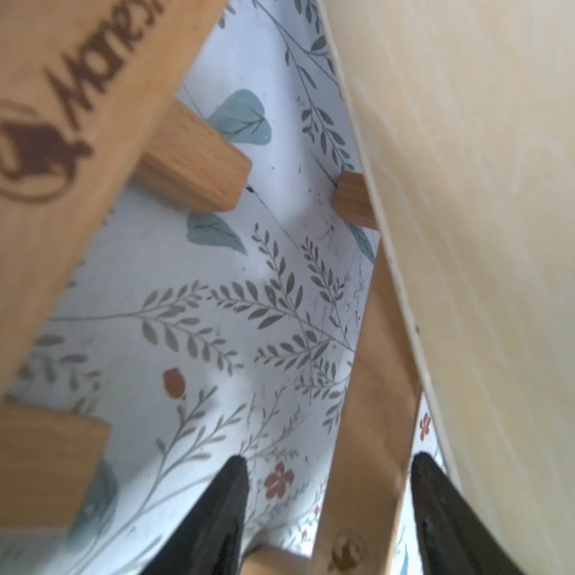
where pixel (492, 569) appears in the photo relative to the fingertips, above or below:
below
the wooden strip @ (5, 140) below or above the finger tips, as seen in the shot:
above
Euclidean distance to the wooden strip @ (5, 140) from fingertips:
10 centimeters
